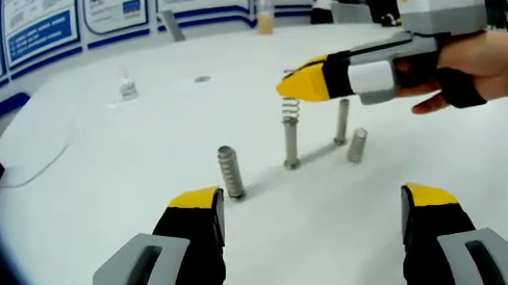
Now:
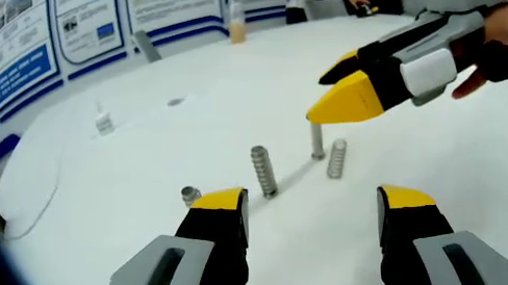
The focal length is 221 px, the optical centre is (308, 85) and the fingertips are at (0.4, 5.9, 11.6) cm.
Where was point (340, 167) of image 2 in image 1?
[359, 152]
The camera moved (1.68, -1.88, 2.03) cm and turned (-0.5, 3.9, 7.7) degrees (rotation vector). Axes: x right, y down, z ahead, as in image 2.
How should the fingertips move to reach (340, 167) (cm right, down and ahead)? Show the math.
Same point in image 1: (359, 152)
Lens distortion: small
Without the rotation = (359, 152) rotated by (0.5, -3.9, -7.7) degrees = (352, 143)
Parallax in y = 143 - 167 = -24 px
Pixels from centre = 143 - 85 = 58 px
Depth = (focal length * move down - pixels from centre * move ahead) / parallax = (221 * (-1.88) - 58 * 2.03) / (-24) = (-415.48 - 117.74) / (-24) = -533.22 / (-24) = 22.2 cm
Right of the camera: about 3.4 cm
Down from the camera: about 8.7 cm
From the fingertips = (right, down, depth) - fingertips = (3.4, 8.7, 22.2) - (0.4, 5.9, 11.6) = (3.0, 2.8, 10.6) cm
Between the fingers? no
